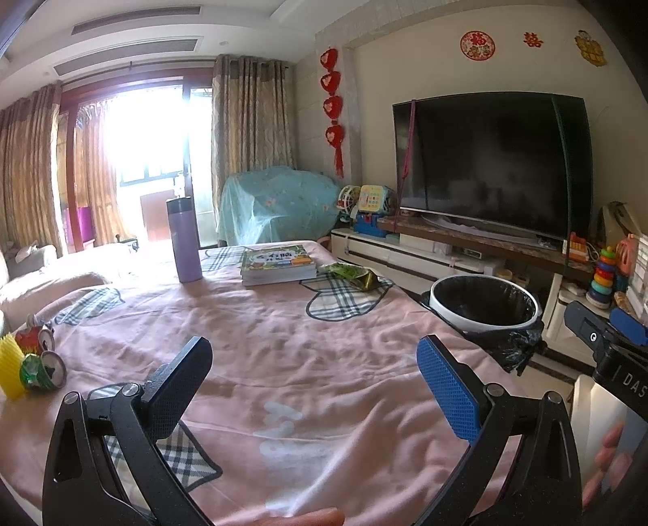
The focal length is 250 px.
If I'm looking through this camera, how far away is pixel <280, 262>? 546 mm
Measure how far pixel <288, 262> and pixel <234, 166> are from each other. 2192 mm
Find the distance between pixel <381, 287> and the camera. 451 mm
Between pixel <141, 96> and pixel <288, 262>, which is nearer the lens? Pixel <288, 262>
